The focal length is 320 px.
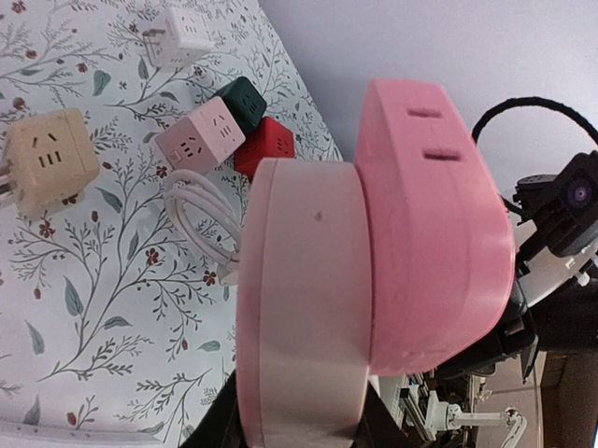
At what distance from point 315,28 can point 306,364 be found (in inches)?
27.65

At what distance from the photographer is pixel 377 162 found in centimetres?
6.7

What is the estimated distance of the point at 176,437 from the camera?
0.787 ft

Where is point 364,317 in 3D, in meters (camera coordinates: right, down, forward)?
(0.014, 0.020, 0.062)

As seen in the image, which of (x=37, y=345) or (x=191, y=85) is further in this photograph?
(x=191, y=85)

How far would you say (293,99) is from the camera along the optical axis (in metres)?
0.584

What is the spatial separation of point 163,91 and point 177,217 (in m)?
0.151

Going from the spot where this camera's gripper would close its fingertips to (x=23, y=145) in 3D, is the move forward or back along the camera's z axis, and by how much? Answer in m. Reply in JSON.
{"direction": "forward", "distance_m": 0.053}

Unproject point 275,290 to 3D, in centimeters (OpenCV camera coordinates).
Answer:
(-0.4, 1.4, 6.3)

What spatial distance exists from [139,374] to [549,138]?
85.6 centimetres

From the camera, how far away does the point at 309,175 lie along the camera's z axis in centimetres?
7.9

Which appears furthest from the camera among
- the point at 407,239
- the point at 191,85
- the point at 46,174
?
the point at 191,85

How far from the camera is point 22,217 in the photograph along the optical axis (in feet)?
0.591

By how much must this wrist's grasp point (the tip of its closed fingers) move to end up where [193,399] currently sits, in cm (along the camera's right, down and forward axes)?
(-10.1, 12.6, 17.8)

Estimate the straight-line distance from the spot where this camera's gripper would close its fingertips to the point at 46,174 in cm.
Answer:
19.0

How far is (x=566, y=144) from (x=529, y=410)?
3264mm

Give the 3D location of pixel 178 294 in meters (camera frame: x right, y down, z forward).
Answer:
(-0.114, 0.073, 0.293)

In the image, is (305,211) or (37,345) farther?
(37,345)

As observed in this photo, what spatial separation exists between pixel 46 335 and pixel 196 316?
6.04 inches

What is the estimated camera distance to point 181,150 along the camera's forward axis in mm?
300

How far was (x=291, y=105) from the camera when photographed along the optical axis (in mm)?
571

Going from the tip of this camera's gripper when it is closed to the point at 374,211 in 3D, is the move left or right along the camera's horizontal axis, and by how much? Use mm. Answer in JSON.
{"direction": "right", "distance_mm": 16}

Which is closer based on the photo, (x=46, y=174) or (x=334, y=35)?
(x=46, y=174)

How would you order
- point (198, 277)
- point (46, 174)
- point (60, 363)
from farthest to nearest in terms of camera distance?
point (198, 277)
point (60, 363)
point (46, 174)

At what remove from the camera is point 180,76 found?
1.146ft

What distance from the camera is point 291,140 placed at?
1.375 feet

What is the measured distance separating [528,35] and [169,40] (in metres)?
0.645
